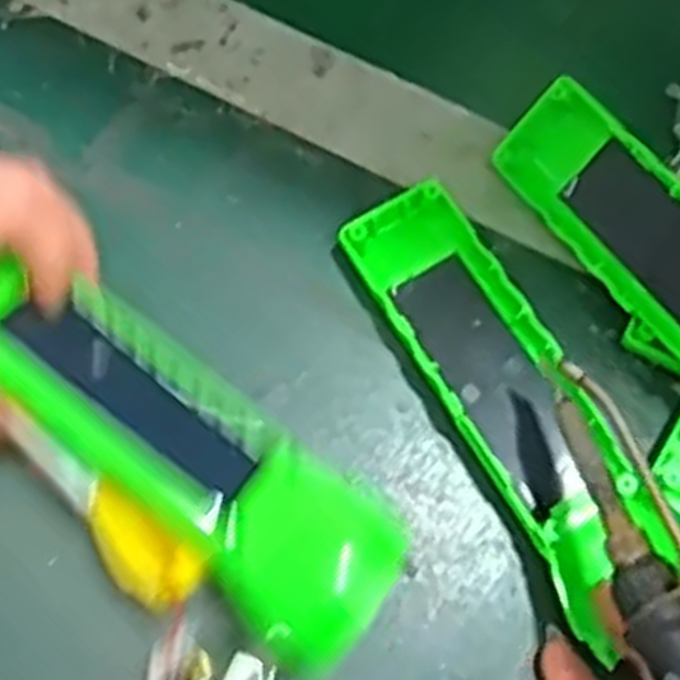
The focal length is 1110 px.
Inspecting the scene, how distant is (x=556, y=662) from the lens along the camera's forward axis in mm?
374

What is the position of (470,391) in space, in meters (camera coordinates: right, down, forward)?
(0.044, 0.016, 0.392)

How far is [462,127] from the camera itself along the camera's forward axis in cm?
42.1

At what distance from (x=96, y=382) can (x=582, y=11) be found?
339mm

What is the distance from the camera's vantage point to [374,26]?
556 millimetres

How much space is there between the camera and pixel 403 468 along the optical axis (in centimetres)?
39.1

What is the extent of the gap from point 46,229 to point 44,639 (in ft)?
0.470

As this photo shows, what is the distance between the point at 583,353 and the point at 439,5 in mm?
229

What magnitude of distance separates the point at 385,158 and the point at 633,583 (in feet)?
0.592

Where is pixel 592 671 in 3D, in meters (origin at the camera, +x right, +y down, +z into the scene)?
(0.078, 0.102, 0.372)

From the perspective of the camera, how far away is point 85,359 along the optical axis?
33.7cm

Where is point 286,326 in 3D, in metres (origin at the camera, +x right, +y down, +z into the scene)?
(-0.020, -0.006, 0.407)

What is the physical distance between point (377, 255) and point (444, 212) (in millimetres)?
29

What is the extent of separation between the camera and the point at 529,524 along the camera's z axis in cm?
37.0

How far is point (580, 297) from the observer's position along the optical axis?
0.410 m

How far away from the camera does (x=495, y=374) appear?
39.4 cm

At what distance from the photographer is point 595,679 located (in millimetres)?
371
